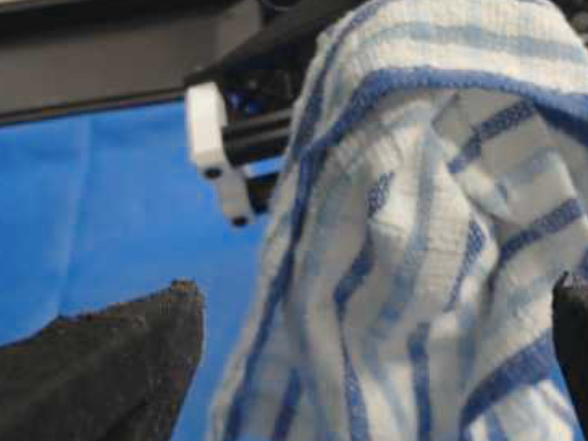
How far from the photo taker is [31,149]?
2.472 feet

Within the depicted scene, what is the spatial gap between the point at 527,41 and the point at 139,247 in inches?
18.05

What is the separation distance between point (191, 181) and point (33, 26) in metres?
0.287

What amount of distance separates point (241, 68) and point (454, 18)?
4.44 inches

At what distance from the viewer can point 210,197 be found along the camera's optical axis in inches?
26.68

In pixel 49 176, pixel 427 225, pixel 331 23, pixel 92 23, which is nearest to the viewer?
pixel 427 225

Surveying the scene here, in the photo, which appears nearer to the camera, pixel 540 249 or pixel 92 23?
pixel 540 249

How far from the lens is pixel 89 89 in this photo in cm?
80.3

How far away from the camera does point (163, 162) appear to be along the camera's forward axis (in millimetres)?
714

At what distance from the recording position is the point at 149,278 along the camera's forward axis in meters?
0.632

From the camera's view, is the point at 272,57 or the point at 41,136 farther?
the point at 41,136

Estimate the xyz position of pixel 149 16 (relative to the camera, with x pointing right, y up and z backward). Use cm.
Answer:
(-12.0, 17.0, -87.6)

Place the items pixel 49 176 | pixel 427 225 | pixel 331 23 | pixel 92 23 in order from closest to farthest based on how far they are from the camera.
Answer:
pixel 427 225 → pixel 331 23 → pixel 49 176 → pixel 92 23

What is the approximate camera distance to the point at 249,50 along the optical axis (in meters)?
0.325

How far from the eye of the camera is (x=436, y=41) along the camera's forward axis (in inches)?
8.70

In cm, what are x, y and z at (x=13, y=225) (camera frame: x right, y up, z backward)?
(-18.5, -0.3, -69.4)

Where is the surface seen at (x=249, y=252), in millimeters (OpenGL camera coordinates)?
(-27, -20, -632)

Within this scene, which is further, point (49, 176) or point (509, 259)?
point (49, 176)

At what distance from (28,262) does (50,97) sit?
18.6 cm

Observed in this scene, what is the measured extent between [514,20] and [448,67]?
0.026 metres

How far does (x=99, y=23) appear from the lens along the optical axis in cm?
88.3

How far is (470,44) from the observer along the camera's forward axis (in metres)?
0.222

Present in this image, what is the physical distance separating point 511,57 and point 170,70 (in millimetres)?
605
